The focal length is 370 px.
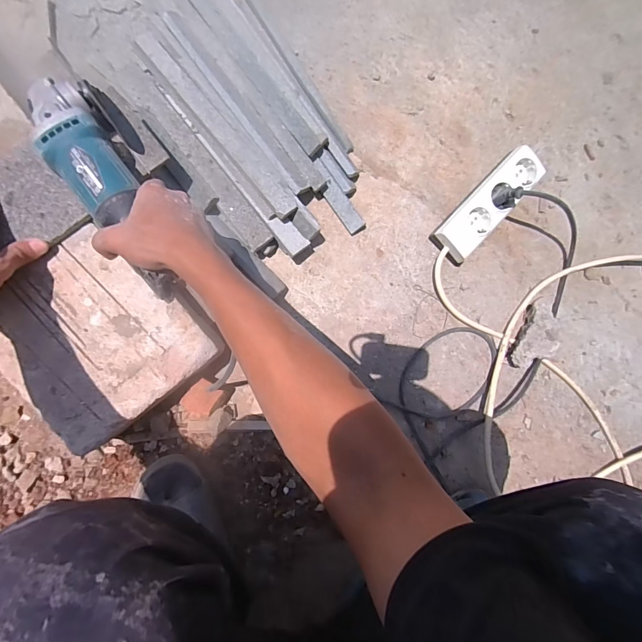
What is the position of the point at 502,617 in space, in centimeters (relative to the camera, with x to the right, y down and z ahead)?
(7.3, 11.9, 14.6)

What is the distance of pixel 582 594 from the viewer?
172 mm

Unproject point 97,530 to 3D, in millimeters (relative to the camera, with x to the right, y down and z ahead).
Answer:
(-105, 98, 172)

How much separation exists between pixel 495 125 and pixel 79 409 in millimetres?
714

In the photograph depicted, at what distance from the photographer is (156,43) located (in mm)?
485

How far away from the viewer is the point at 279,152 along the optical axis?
20.05 inches

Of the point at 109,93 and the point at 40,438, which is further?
the point at 40,438

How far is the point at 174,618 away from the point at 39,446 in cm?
46.9

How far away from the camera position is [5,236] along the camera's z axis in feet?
1.301

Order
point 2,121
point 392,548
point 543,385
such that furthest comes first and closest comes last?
1. point 543,385
2. point 2,121
3. point 392,548

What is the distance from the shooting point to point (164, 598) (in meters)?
0.160

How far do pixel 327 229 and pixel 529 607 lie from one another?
0.482 m

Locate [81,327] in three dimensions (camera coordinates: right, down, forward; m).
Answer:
(-0.274, 0.007, 0.419)

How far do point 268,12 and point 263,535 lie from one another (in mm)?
775

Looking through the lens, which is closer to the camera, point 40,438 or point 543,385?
point 40,438

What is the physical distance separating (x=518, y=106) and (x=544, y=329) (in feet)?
1.203

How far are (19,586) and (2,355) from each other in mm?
357

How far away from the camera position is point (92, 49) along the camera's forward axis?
1.715 feet

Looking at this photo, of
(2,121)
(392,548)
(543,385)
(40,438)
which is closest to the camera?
(392,548)

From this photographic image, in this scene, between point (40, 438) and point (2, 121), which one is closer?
point (2, 121)

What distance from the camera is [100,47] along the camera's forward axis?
526mm

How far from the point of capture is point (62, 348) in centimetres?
41.6

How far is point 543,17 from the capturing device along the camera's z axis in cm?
60.0
